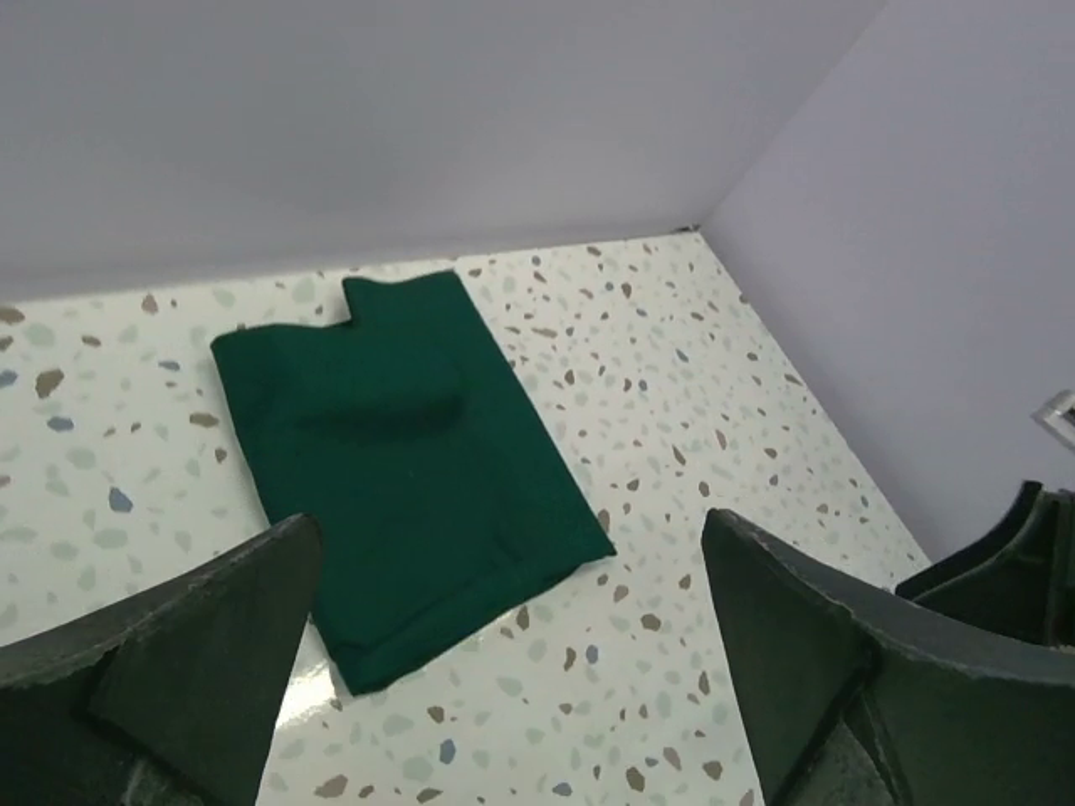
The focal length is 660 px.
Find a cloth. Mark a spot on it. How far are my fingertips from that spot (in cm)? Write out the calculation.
Where the fingertips would meet: pixel (512, 516), depth ≈ 14.8 cm
Cloth: pixel (390, 423), depth ≈ 55.7 cm
Forward = object depth - fingertip depth = 55.7 - 14.8 = 40.9 cm
Right of the fingertips ≈ -12.6 cm
Down from the fingertips ≈ -1.1 cm
Straight-line distance = √(forward² + right² + down²) = √(40.9² + (-12.6)² + (-1.1)²) = 42.8 cm
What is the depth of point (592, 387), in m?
0.720
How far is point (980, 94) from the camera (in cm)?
69.5
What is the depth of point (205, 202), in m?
0.521
